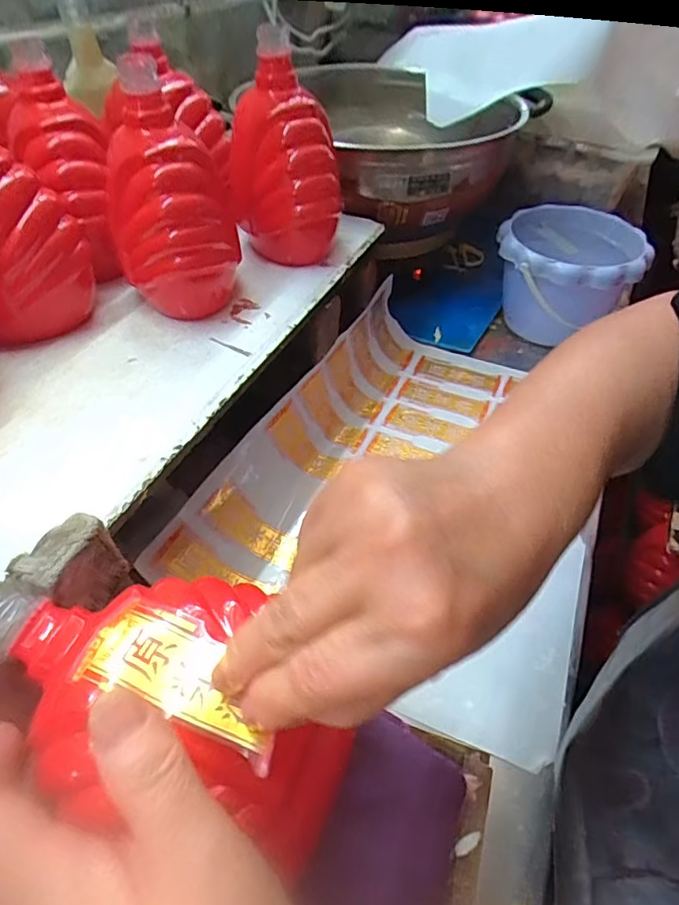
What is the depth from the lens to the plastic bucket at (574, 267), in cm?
64.0
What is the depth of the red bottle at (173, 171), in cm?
40.1
